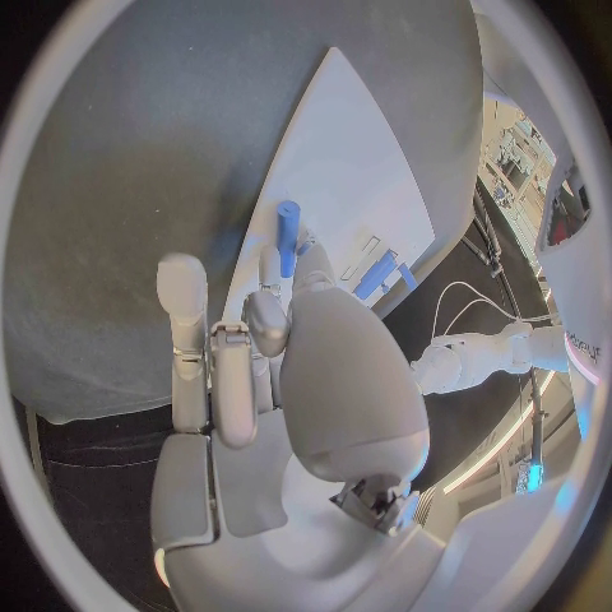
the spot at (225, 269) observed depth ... 5 inches.
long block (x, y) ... (375, 273)
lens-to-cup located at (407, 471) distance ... No cup in this image.
